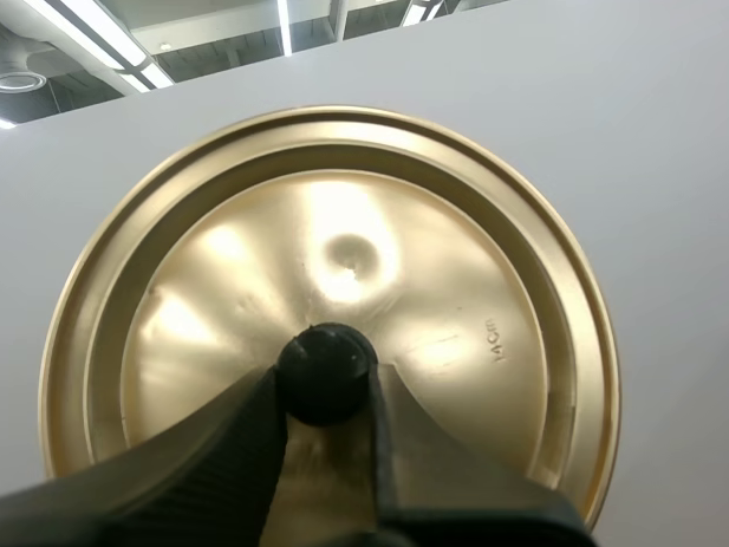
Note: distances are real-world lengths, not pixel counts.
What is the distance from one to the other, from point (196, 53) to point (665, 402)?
343.9 centimetres

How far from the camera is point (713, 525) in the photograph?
37.7cm

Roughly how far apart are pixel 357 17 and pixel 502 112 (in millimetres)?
3373

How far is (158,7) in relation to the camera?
7.887 ft

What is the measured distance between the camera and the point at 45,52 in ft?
7.522

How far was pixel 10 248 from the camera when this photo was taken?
0.380 metres

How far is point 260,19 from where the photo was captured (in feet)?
9.437

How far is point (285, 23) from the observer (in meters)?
3.004

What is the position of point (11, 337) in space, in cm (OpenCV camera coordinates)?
(-27.8, 5.0, 36.6)

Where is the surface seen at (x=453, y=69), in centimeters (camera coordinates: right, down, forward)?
(8.2, -18.8, 41.7)

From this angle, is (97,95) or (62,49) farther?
(97,95)

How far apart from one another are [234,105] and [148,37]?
2.809 meters

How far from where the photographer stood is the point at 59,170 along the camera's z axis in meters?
0.396

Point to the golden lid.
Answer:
(462, 293)

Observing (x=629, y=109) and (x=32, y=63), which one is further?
(x=32, y=63)

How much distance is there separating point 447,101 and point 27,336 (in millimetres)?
399

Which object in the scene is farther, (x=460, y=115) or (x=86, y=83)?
(x=86, y=83)

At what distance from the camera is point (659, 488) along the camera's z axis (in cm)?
38.2
